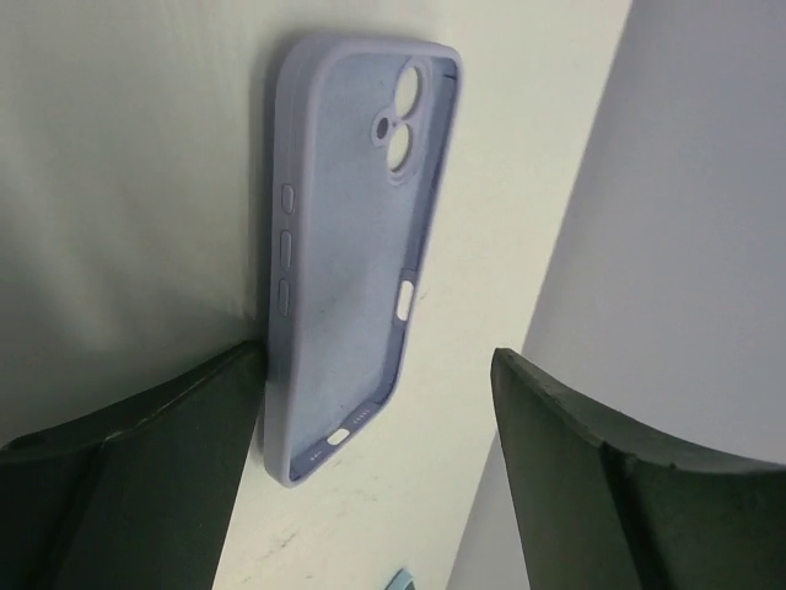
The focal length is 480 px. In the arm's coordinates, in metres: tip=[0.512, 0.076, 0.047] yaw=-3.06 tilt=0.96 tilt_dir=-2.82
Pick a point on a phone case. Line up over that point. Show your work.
Phone case: at (350, 246)
Where the gripper would land: (315, 323)
Error right in the image ≈ 0.019 m
Error up in the image ≈ 0.021 m
Image right, in the arm's axes = (cos(yaw), sin(yaw)) = (cos(-3.06), sin(-3.06)) = (-0.997, -0.082)
Image up, in the arm's axes = (-sin(yaw), cos(yaw)) = (0.082, -0.997)
Move = error right × image right + error up × image up = 0.019 × (-0.997, -0.082) + 0.021 × (0.082, -0.997) = (-0.017, -0.022) m
Goal = tip + move = (0.512, 0.076) + (-0.017, -0.022) = (0.495, 0.054) m
Length of the move = √((-0.017)² + (-0.022)²) = 0.028 m
Already lined up (within 0.02 m)? 0.028 ≥ 0.02, so no
